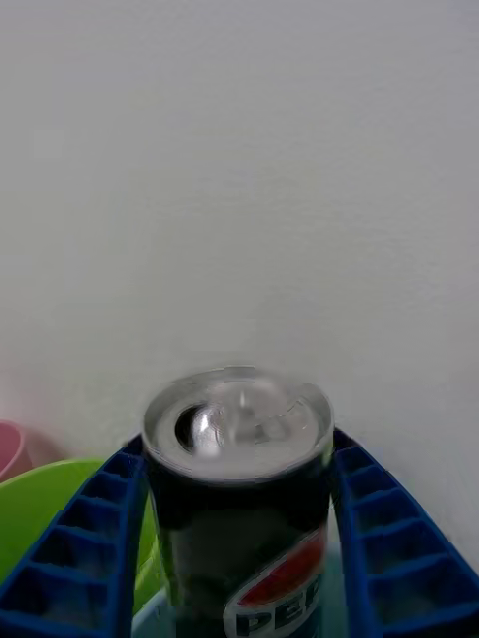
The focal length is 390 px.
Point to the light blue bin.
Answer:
[161,612]

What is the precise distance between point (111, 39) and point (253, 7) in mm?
87

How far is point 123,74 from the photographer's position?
21.7 centimetres

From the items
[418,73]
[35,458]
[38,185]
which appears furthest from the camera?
[35,458]

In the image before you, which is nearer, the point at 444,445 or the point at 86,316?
the point at 444,445

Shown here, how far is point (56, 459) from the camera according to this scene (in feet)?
1.327

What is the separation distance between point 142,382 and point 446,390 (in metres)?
0.201

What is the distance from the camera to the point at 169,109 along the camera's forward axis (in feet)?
0.688

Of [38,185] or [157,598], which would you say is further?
[38,185]

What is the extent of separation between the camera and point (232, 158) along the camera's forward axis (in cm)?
20.1

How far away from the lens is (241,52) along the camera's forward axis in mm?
183

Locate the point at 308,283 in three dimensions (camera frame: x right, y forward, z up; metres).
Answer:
(0.038, 0.201, 0.020)

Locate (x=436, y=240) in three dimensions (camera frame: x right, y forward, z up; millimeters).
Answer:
(87, 168, 35)

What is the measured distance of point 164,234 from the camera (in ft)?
0.778

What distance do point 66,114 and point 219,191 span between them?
121 mm

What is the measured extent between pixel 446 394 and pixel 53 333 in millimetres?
293

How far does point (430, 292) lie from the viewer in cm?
17.5

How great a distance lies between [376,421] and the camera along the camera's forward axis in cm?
20.7

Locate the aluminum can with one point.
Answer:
(242,508)
